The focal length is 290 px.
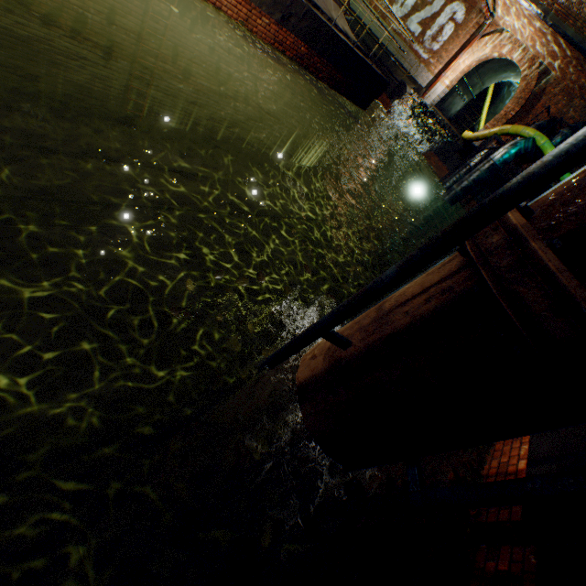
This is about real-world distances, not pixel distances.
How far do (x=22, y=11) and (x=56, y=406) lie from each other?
698cm

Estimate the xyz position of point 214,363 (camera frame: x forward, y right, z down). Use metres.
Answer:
(6.45, -1.72, 1.56)

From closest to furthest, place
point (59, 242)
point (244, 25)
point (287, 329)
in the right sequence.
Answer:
1. point (287, 329)
2. point (59, 242)
3. point (244, 25)

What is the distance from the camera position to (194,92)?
802cm

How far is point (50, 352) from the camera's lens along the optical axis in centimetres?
491

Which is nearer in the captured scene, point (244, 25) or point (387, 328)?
point (387, 328)

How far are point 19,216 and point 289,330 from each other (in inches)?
247

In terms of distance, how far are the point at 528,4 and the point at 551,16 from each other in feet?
3.26

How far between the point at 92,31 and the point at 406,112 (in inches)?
562

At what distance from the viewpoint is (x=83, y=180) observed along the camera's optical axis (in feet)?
22.0

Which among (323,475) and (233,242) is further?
(233,242)

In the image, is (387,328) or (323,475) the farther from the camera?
(323,475)

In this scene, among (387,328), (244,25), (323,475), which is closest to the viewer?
(387,328)

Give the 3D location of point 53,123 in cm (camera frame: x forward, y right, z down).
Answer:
(654, -534, -379)

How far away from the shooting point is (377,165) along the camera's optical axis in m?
17.0

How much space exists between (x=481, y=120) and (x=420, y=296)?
28348 mm

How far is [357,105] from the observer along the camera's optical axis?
452 inches

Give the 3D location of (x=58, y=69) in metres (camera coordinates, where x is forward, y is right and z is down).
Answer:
(6.21, -4.98, -4.75)

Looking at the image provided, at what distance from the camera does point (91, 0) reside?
18.3 ft

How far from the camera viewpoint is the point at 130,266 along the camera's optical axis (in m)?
6.62

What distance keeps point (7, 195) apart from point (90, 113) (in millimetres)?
2918

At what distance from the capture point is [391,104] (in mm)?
15820

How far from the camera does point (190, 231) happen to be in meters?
8.09
